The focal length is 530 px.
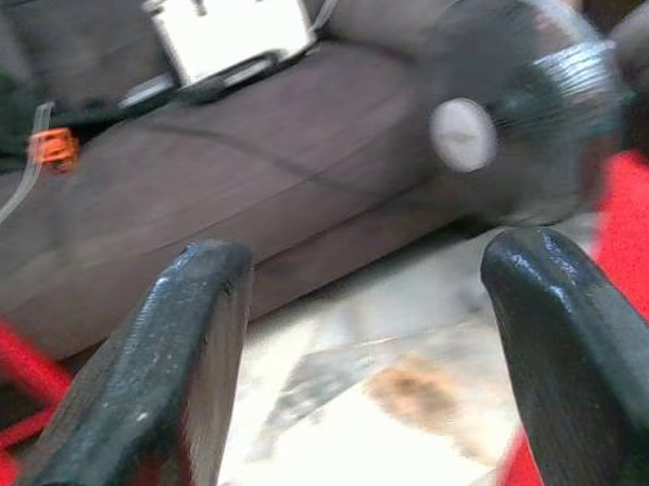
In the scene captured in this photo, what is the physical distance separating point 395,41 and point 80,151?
0.62 metres

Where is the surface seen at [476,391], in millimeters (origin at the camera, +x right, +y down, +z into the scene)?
(236, 232, 814)

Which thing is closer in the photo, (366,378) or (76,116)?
(366,378)

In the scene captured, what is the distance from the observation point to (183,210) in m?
0.81

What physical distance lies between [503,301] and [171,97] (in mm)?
968

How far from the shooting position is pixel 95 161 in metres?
0.90

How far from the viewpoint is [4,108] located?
1038mm

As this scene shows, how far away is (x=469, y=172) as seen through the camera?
0.69 metres

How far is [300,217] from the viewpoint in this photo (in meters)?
0.86

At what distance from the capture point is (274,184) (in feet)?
2.71

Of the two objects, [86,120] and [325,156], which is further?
[86,120]

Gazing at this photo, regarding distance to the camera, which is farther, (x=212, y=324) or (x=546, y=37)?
(x=546, y=37)

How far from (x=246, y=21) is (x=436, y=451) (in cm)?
84.3

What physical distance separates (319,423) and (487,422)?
0.26 meters

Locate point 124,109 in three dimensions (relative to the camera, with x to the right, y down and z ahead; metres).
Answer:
(-0.367, -0.243, 0.952)

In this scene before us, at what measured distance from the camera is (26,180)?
0.92 meters

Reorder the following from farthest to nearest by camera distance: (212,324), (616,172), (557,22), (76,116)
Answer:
(76,116) → (557,22) → (616,172) → (212,324)

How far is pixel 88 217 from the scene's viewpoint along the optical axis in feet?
2.66

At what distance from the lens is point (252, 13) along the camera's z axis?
1.02 metres

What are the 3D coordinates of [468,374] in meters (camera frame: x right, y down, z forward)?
(0.231, 0.212, 0.839)

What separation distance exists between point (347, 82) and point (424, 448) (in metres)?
0.59

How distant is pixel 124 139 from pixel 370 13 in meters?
0.50

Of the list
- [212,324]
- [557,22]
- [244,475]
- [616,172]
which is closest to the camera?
[212,324]
